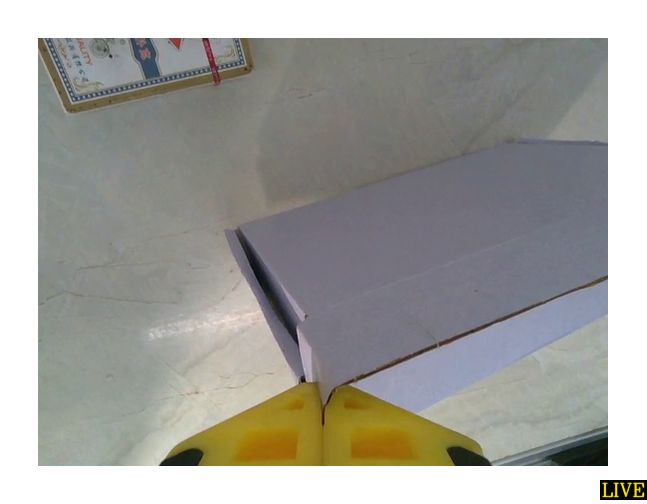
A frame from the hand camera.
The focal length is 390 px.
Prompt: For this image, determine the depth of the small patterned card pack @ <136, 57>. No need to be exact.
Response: Its depth is about 17 cm.

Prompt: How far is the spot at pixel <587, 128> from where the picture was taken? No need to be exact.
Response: 28 cm from the camera.

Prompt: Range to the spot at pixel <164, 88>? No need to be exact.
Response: That's 18 cm.

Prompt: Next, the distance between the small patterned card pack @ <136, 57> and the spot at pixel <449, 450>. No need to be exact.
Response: Roughly 19 cm.

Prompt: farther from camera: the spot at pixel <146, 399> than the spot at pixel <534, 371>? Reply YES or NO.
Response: NO

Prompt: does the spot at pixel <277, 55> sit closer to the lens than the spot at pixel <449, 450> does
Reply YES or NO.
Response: NO

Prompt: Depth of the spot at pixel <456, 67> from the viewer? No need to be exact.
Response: Around 24 cm.

